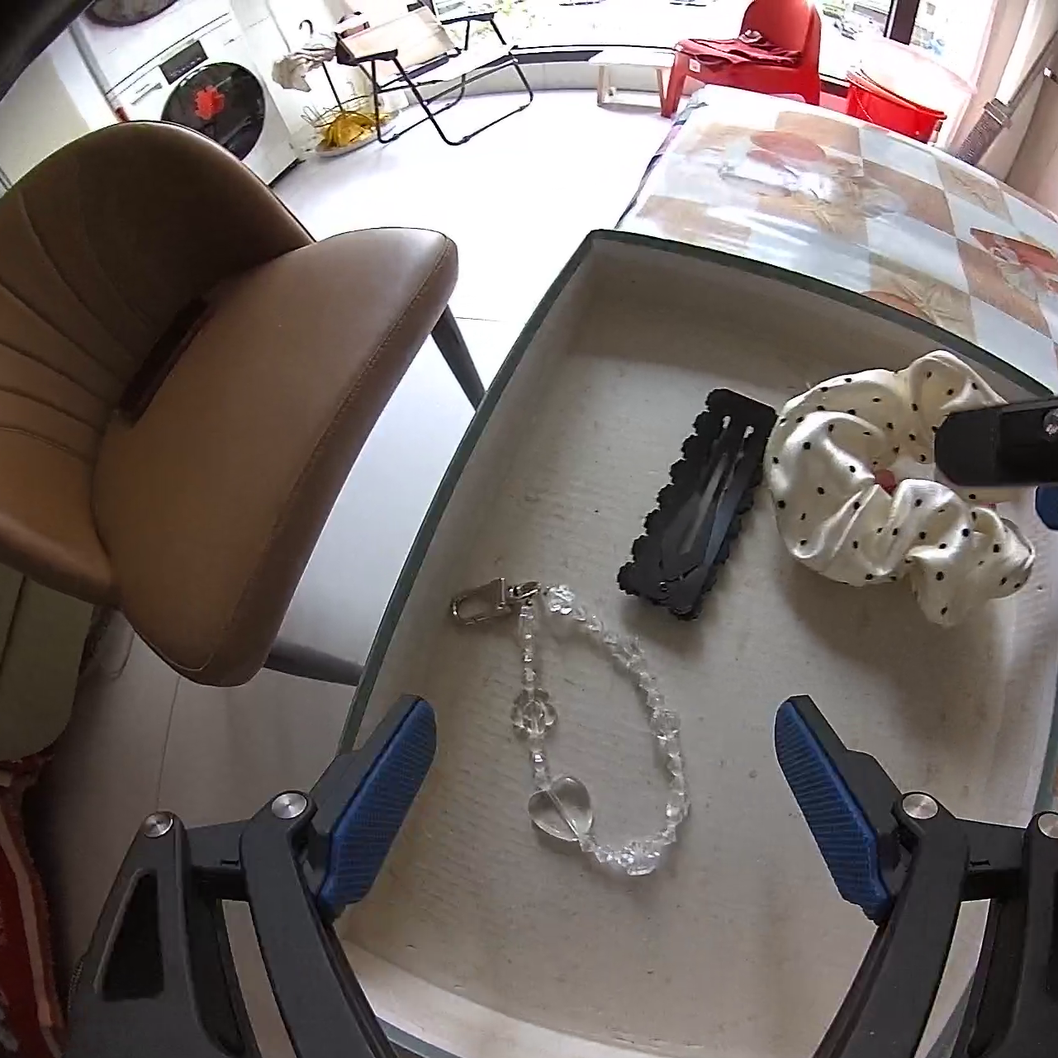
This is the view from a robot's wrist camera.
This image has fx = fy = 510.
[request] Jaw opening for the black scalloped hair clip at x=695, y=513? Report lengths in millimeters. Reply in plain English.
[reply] Width-wise, the black scalloped hair clip at x=695, y=513 comes in at 27 millimeters.
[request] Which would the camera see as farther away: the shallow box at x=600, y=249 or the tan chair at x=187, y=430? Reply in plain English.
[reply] Out of the shallow box at x=600, y=249 and the tan chair at x=187, y=430, the one further from the camera is the tan chair.
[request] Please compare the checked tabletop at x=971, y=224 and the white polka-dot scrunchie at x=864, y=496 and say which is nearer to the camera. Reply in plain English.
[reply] Between the checked tabletop at x=971, y=224 and the white polka-dot scrunchie at x=864, y=496, the one closer to the camera is the white polka-dot scrunchie.
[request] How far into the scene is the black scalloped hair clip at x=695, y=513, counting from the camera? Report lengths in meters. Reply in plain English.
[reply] The range from the camera to the black scalloped hair clip at x=695, y=513 is 0.161 meters.
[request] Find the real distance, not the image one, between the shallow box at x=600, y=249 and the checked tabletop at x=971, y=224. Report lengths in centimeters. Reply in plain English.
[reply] The actual distance between the shallow box at x=600, y=249 and the checked tabletop at x=971, y=224 is close to 28.3 centimeters.
